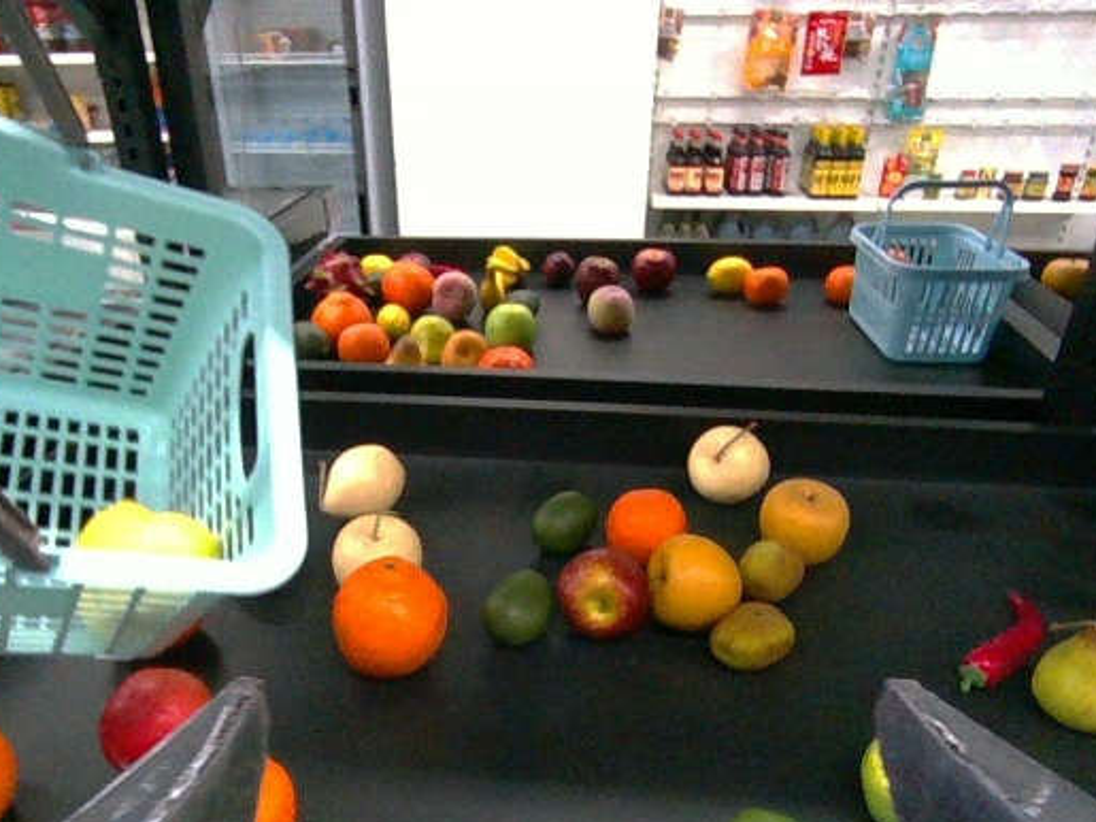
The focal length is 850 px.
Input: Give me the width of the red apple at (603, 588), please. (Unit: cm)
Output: 7.8 cm
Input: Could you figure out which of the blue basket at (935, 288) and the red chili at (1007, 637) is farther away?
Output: the blue basket
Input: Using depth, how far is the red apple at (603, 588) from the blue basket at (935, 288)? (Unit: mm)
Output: 961 mm
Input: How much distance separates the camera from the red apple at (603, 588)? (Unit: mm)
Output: 731 mm
